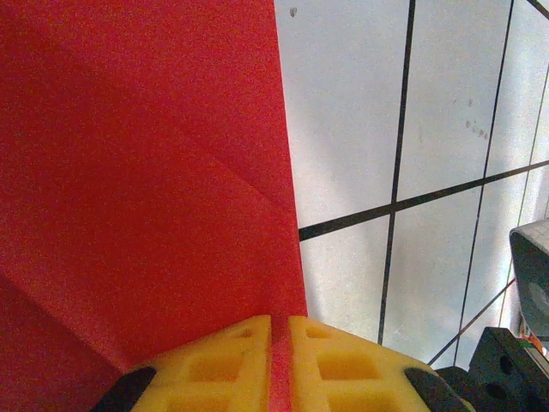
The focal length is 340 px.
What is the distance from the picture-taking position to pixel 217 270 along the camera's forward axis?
0.08 meters

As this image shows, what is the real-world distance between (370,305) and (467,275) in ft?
0.36

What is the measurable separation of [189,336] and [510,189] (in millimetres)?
248

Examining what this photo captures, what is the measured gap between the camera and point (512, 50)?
18.5cm

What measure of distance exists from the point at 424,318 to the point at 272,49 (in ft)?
0.51

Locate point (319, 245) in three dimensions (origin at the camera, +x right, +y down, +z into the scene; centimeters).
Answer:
(1.4, 1.1, 10.4)

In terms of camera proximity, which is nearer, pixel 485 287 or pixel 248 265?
pixel 248 265

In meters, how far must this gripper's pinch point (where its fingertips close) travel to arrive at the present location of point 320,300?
0.02

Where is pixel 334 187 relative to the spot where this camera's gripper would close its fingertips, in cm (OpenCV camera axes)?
(1.7, -4.0, 1.0)

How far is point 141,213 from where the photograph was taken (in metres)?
0.06

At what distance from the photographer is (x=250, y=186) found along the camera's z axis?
0.08 m

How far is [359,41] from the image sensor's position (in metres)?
0.10

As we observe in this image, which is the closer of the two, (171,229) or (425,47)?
(171,229)

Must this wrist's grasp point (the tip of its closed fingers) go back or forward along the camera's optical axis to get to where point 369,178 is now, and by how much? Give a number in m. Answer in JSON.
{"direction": "forward", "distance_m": 0.021}

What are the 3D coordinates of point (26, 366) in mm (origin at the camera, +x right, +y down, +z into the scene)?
(-41, 26, 55)

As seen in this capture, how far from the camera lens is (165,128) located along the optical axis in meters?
0.06

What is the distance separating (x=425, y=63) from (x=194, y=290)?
0.12 m

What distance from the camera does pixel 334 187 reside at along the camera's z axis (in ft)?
0.34

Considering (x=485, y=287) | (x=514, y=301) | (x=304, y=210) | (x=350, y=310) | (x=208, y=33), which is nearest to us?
(x=208, y=33)

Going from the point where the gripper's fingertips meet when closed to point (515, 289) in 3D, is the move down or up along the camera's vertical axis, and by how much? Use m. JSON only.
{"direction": "down", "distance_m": 0.040}

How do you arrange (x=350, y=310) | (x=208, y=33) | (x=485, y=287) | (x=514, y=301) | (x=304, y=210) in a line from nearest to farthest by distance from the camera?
(x=208, y=33), (x=304, y=210), (x=350, y=310), (x=485, y=287), (x=514, y=301)

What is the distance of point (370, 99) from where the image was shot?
0.11m

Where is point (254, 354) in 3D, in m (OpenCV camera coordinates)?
(-0.004, 0.030, 0.069)

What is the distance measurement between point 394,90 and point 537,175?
9.63 inches

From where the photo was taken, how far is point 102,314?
0.06 metres

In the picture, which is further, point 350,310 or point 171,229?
point 350,310

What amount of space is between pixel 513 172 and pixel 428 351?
5.47 inches
